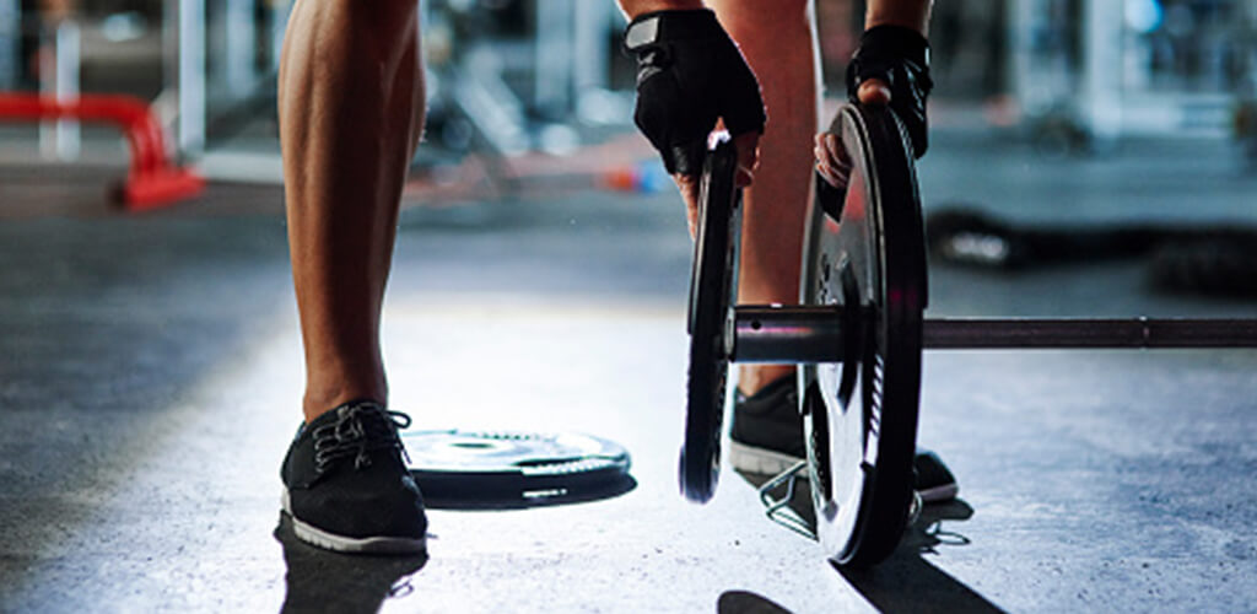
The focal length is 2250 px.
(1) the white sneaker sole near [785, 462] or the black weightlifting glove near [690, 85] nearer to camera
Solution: The black weightlifting glove.
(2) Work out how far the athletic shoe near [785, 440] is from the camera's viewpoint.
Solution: 235.4 cm.
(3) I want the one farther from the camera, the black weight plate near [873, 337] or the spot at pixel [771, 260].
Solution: The spot at pixel [771, 260].
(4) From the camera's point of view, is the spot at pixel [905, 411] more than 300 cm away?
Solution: Nope.
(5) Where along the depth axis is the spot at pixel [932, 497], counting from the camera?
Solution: 221.9 cm.
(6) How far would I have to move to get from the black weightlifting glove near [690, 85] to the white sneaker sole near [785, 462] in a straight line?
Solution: 56.1 cm.
